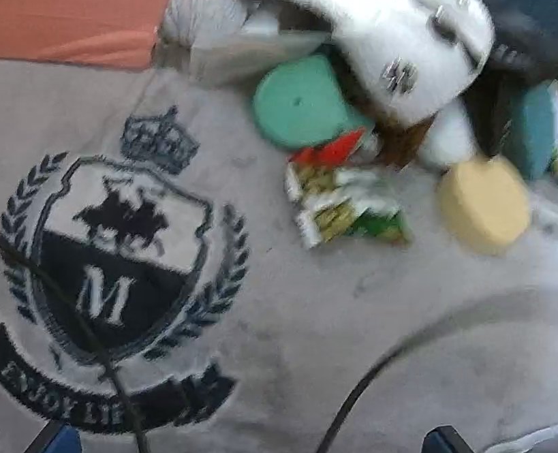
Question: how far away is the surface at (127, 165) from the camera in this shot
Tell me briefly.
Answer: Roughly 8.3 inches from the viewpoint.

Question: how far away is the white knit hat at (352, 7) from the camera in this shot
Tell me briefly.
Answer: Roughly 8.0 inches from the viewpoint.

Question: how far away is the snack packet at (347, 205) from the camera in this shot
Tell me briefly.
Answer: Roughly 8.7 inches from the viewpoint.

